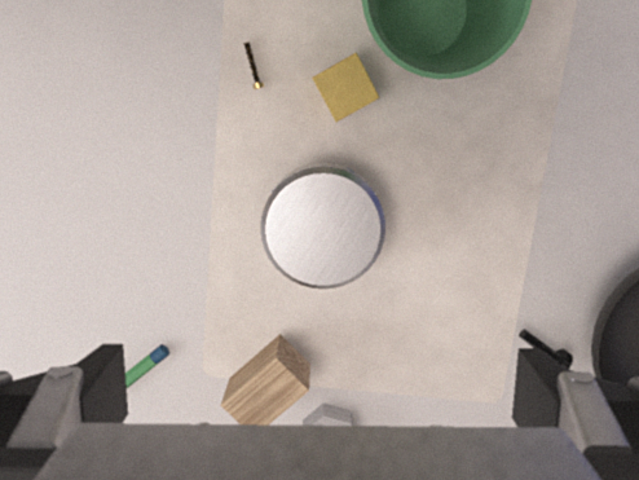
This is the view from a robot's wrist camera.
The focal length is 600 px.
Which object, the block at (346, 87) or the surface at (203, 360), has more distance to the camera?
The surface at (203, 360).
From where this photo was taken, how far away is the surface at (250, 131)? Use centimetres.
42.3cm.
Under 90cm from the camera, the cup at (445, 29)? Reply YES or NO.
YES.
